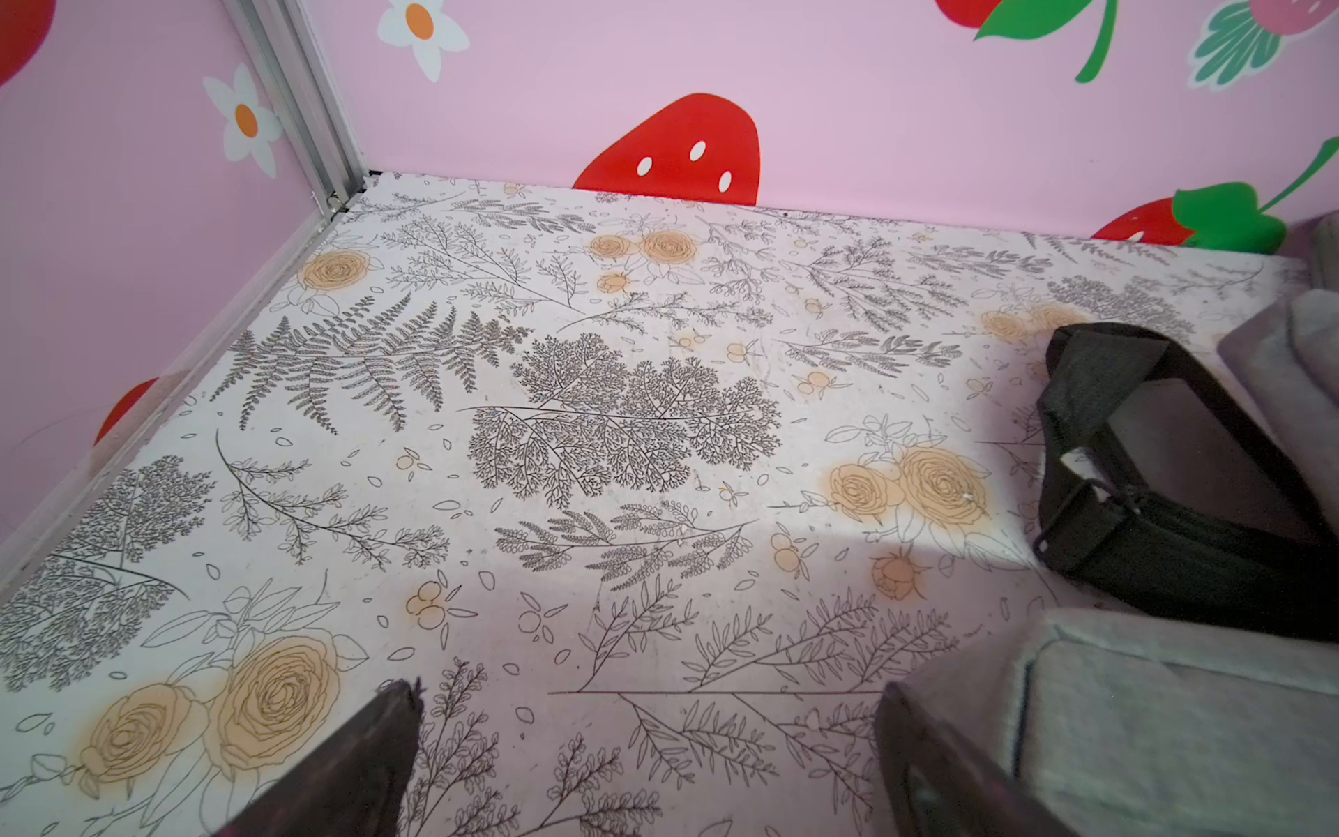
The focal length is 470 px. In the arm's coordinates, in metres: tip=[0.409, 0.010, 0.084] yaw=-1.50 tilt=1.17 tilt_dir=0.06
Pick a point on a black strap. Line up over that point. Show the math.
Black strap: pixel (1197, 568)
Going straight down, the gripper lands at: (653, 747)
Offset right in the image: about 0.189 m
Offset up in the image: about 0.045 m
Image right, in the arm's axes = (cos(yaw), sin(yaw)) = (cos(-1.50), sin(-1.50)) = (0.071, -0.997)
Image up, in the arm's axes = (-sin(yaw), cos(yaw)) = (0.997, 0.071)
Move = offset right * image right + offset up * image up = 0.189 * (0.071, -0.997) + 0.045 * (0.997, 0.071) = (0.058, -0.185) m
Target = tip + move = (0.409, 0.010) + (0.058, -0.185) = (0.467, -0.175) m
Length of the move = sqrt(0.058^2 + (-0.185)^2) = 0.194 m
Lined up already (within 0.02 m)? 0.194 >= 0.02, so no
